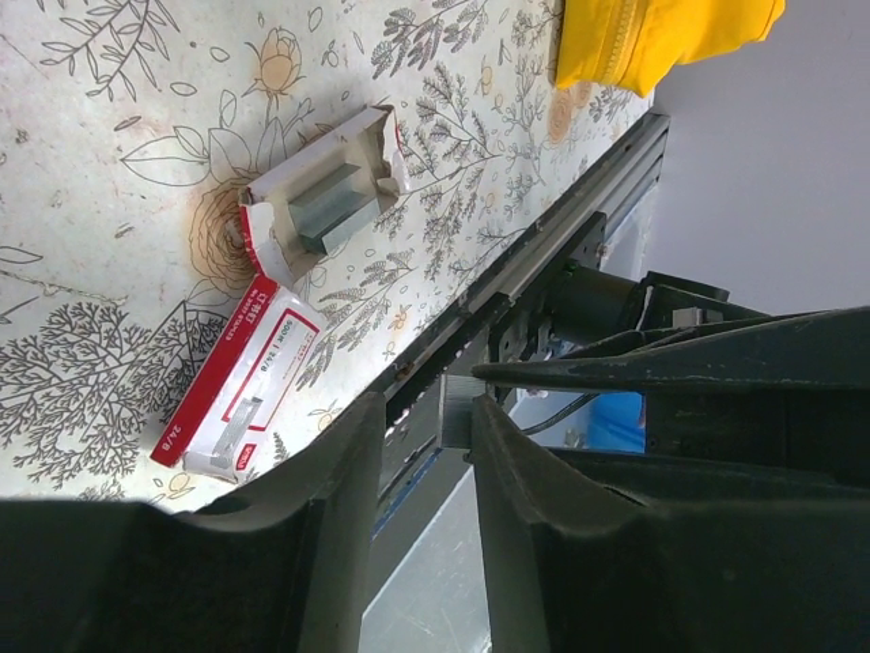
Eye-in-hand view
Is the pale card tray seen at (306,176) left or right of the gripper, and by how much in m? I'd say 0.043 m left.
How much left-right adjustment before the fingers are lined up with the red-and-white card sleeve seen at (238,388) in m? Probably 0.062 m left.
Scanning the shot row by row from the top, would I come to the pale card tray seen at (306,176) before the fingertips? Yes.
